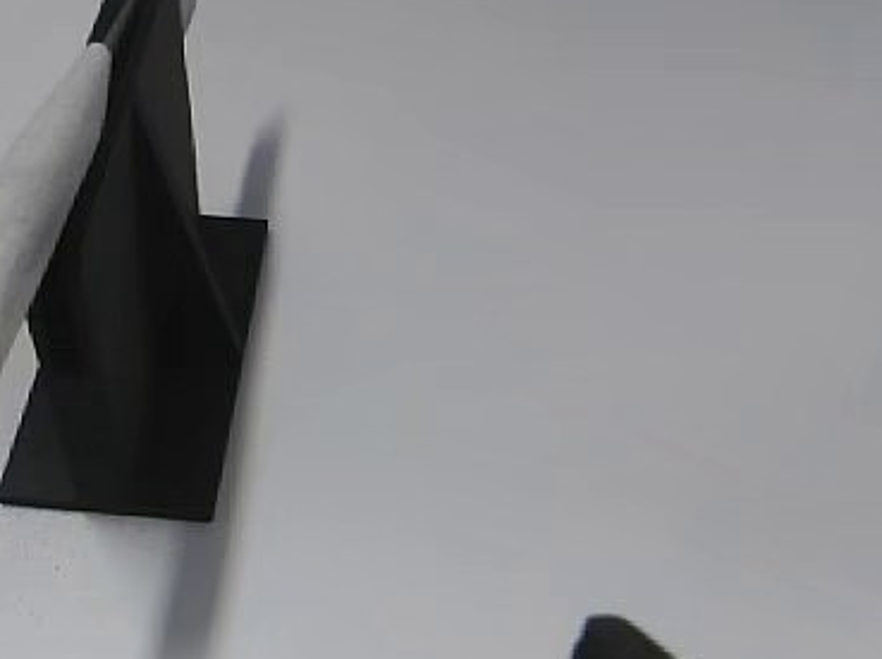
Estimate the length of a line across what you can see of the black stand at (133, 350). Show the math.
Physical size: about 16.5 cm
Edge pixels: (103, 512), (186, 73)
Size in pixels = sqrt((186 - 103)^2 + (512 - 73)^2) = 447 px
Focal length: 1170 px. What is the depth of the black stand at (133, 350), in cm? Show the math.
Distance = focal length * physical size / size in pixels = 1170 * 16.5 / 447 = 43.2 cm
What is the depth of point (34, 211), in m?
0.29
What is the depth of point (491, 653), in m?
0.38
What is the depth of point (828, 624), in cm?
38.5
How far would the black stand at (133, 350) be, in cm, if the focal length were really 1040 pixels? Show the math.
Distance = focal length * physical size / size in pixels = 1040 * 16.5 / 447 = 38.4 cm
